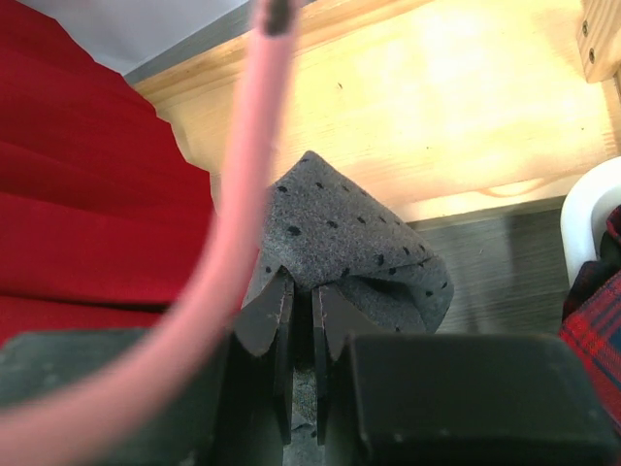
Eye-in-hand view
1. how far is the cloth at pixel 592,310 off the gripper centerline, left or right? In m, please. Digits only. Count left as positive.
-0.136
